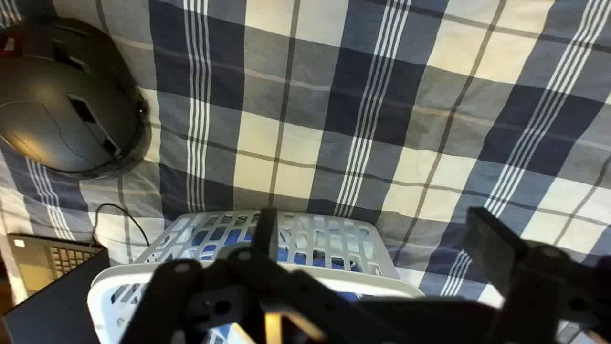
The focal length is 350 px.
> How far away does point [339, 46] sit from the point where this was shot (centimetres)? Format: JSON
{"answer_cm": 58}
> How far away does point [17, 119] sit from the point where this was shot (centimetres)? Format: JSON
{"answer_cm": 50}
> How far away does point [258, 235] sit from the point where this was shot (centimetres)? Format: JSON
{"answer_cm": 12}
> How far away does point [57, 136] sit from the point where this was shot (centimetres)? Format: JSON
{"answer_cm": 53}
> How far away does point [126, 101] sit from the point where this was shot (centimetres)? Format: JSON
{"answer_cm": 58}
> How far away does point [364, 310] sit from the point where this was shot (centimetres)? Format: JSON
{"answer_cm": 8}
